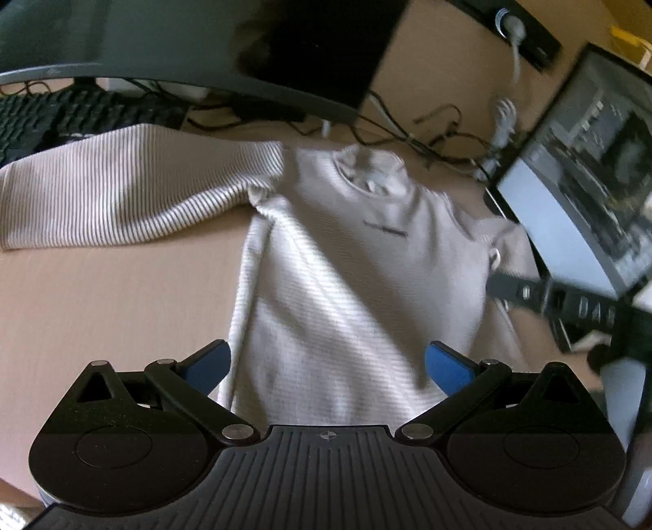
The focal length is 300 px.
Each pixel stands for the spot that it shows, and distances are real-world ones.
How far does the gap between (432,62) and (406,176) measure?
0.751ft

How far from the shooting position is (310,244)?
0.763 feet

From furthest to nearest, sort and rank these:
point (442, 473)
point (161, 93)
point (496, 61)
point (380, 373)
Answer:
point (496, 61), point (161, 93), point (380, 373), point (442, 473)

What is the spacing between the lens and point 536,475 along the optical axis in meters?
0.038

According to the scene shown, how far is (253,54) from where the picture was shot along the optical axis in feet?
0.747

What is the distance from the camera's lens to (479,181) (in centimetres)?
58.9

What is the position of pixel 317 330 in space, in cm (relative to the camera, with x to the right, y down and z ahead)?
(-0.8, 4.5, 22.1)

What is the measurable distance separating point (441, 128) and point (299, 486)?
579 mm

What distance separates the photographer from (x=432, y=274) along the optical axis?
31.8cm

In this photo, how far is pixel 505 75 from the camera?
0.410 m

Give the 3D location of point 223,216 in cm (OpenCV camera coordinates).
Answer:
(-9.6, -4.9, 26.5)

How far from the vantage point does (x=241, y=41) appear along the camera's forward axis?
21.7 centimetres

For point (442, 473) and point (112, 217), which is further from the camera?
point (112, 217)

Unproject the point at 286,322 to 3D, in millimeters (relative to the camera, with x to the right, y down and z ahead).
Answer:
(-30, 38, 216)

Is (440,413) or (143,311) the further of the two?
(143,311)

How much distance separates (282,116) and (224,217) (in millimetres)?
237

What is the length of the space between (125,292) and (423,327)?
0.248 metres

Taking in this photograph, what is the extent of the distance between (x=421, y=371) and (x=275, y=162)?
0.851 ft

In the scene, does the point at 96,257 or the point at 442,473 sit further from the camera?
the point at 96,257

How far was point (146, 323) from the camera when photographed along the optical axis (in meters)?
0.180

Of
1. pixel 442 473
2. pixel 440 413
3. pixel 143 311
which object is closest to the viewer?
pixel 442 473

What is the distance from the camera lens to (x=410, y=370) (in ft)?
0.663
